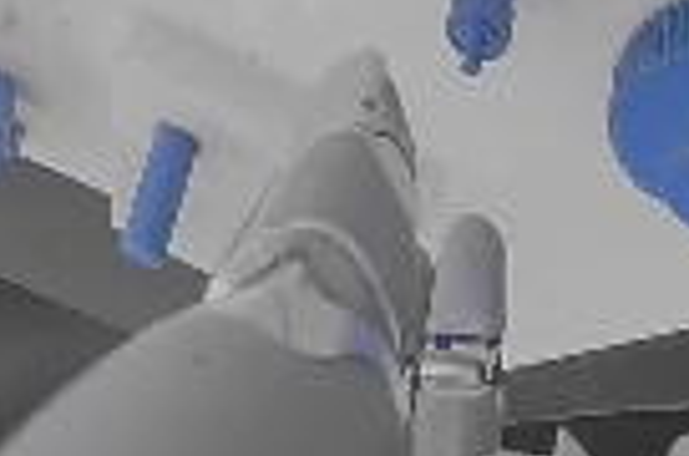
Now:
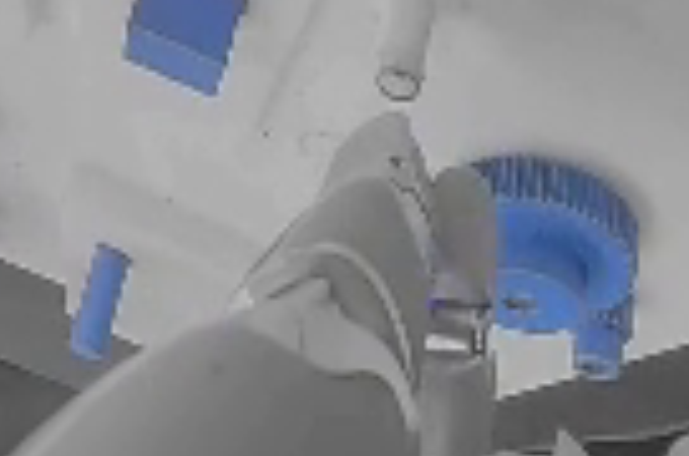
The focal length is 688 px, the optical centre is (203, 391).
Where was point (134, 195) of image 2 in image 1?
[209, 52]
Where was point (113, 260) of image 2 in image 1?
[177, 145]
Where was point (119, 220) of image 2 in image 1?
[187, 88]
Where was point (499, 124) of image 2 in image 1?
out of view
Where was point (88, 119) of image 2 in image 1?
out of view
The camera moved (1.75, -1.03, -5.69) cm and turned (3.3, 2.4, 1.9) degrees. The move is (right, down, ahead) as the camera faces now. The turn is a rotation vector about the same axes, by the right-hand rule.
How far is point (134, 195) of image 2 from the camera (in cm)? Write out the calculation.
In image 1: (209, 52)
Lens distortion: too large to triangulate
Depth by eye: about 25.2 cm
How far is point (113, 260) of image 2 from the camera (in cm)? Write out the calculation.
In image 1: (177, 145)
Lens distortion: too large to triangulate
Depth by eye: about 27.7 cm
